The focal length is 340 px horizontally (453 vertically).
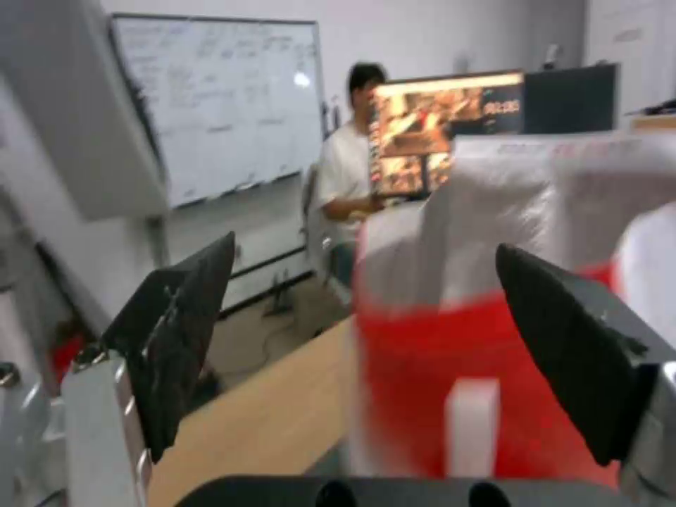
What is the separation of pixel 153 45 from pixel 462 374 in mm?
2714

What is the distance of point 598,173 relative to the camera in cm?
40.5

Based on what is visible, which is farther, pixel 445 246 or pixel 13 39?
pixel 13 39

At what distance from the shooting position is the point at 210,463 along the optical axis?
0.521 metres

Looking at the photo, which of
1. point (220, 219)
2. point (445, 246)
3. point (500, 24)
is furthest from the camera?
point (500, 24)

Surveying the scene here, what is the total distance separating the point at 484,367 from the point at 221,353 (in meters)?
2.660

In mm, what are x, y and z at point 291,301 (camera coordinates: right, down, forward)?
(-451, 338, 3284)

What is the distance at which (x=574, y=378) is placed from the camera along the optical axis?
8.1cm

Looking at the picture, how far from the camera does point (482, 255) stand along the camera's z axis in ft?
1.628

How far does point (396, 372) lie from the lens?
0.233 m

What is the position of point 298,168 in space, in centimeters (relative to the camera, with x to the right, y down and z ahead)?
(-36.8, -60.1, 321.0)

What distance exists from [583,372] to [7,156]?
2.877 metres

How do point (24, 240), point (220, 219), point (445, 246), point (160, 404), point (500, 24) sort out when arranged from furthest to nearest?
point (500, 24) → point (220, 219) → point (24, 240) → point (445, 246) → point (160, 404)

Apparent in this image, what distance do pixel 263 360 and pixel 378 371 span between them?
2.345m

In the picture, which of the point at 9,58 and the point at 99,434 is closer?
the point at 99,434

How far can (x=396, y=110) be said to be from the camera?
1.444 m

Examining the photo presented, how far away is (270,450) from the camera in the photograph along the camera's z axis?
53.3 cm

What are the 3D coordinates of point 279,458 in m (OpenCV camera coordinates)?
(-0.090, 0.234, 0.518)

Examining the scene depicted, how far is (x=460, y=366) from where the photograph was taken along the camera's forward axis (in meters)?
0.201

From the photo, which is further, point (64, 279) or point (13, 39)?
point (64, 279)

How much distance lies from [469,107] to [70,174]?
1719 mm

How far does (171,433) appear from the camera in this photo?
8.8cm

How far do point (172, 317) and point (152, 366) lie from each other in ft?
0.038
